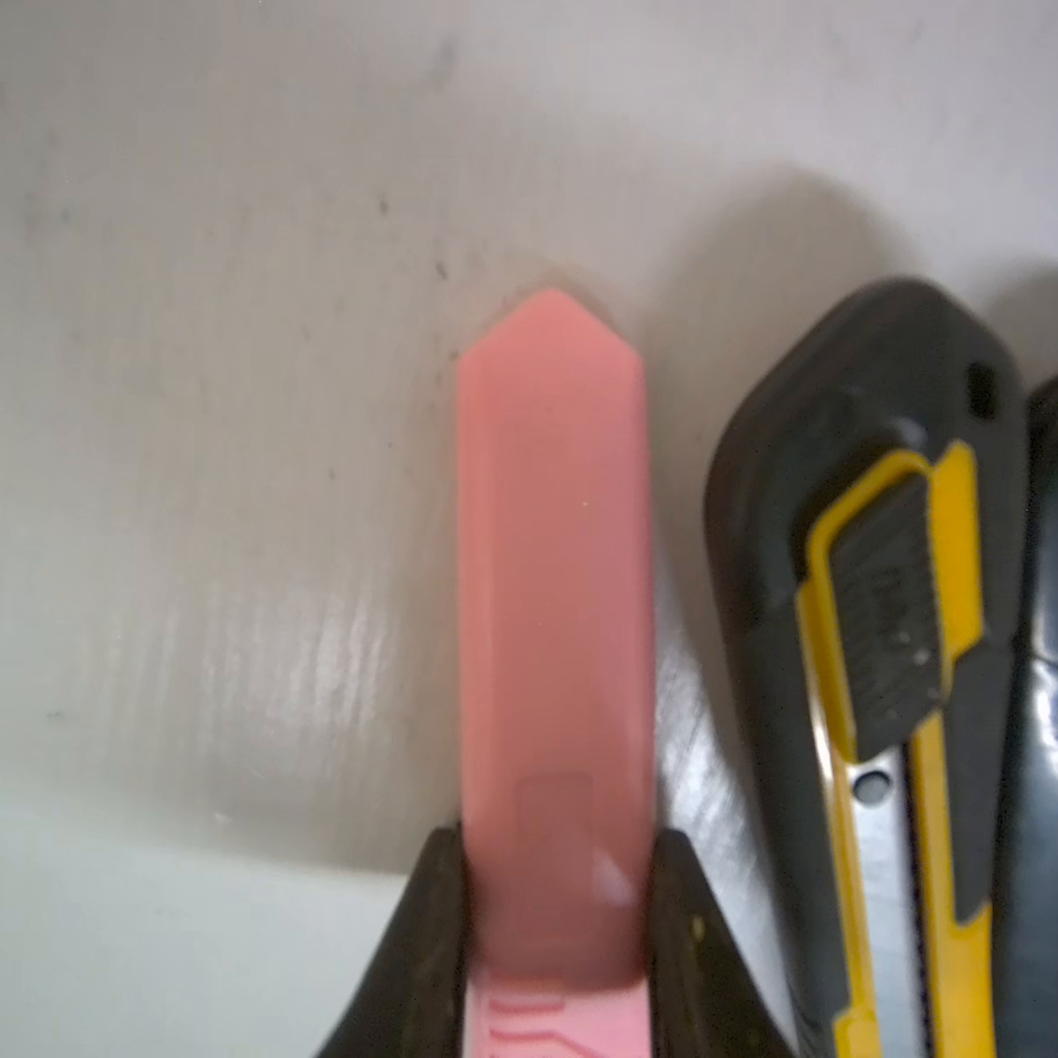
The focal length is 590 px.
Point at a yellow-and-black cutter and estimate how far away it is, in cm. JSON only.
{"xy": [869, 460], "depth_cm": 6.3}
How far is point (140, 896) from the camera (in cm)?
9.5
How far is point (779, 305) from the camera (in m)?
0.07
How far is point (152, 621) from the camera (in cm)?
8.3
